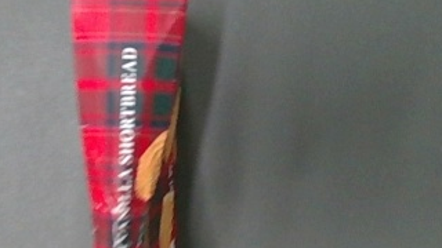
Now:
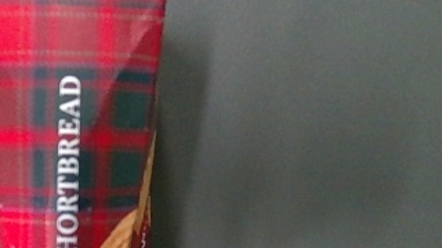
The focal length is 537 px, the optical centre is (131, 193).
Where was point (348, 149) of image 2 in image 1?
[327, 105]
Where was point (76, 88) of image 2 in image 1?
[133, 55]
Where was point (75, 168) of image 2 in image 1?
[132, 102]
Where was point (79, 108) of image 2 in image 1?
[135, 66]
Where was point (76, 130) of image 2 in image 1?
[133, 79]
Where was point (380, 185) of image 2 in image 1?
[352, 133]
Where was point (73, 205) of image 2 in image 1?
[131, 124]
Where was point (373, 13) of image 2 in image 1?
[348, 0]
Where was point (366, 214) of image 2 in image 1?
[341, 155]
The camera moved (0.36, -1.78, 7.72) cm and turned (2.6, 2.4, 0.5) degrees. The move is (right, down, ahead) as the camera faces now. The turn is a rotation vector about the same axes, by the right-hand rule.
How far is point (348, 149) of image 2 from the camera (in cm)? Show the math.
In image 1: (327, 105)
Lens distortion: small
Corrected for the turn = (327, 105) rotated by (-2.6, -2.4, -0.5) degrees = (300, 129)
Shift in x = 300 - 348 = -48 px
Pixels from centre = 300 - 131 = 169 px
Depth = (focal length × move right - pixels from centre × move ahead) / shift = (537 × 0.36 - 169 × 7.72) / (-48) = (193.32 - 1304.68) / (-48) = -1111.36 / (-48) = 23.2 cm
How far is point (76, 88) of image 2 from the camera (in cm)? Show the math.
In image 1: (133, 55)
Lens distortion: small
Corrected for the turn = (133, 55) rotated by (-2.6, -2.4, -0.5) degrees = (110, 81)
Shift in x = 110 - 76 = 34 px
Pixels from centre = 110 - 131 = -21 px
Depth = (focal length × move right - pixels from centre × move ahead) / shift = (537 × 0.36 - (-21) × 7.72) / 34 = (193.32 - (-162.12)) / 34 = 355.44 / 34 = 10.5 cm
